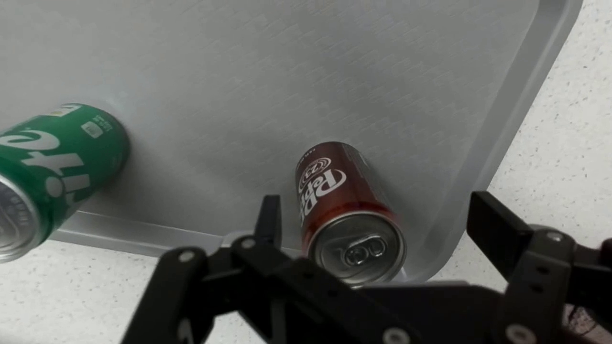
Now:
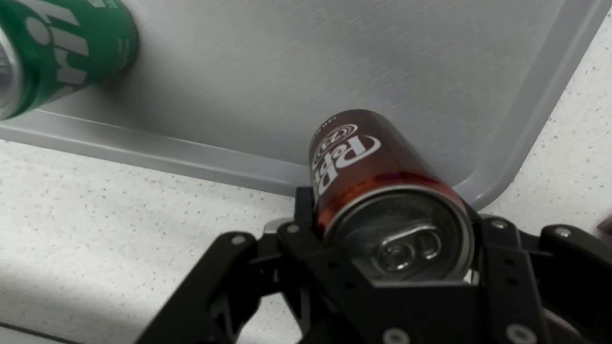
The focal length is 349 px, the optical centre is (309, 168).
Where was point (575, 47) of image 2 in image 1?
[491, 160]
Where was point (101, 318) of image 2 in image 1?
out of view
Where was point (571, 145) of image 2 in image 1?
hidden
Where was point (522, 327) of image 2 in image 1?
on the gripper
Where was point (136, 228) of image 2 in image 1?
[118, 299]
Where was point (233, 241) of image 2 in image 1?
on the gripper
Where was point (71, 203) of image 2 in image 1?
[57, 279]
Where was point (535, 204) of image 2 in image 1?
[470, 273]
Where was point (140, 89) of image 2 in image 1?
[128, 186]
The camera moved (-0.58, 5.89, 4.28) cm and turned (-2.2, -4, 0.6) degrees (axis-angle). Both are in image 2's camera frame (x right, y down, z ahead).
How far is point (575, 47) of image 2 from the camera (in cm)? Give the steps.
Same point in image 1: (491, 160)
Lens distortion: small
Corrected for the turn = (491, 160) rotated by (2.2, 4, -0.6) degrees = (523, 144)
Disparity in y = 144 - 47 = 97 px
Pixels from centre = 144 - 168 = -24 px
Depth = (focal length * move down - pixels from centre * move ahead) / disparity = (349 * 5.89 - (-24) * 4.28) / 97 = (2055.61 - (-102.72)) / 97 = 2158.33 / 97 = 22.3 cm
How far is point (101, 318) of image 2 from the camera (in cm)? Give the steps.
Same point in image 1: out of view, so can't triangulate
Depth by eye ≈ 33.5 cm
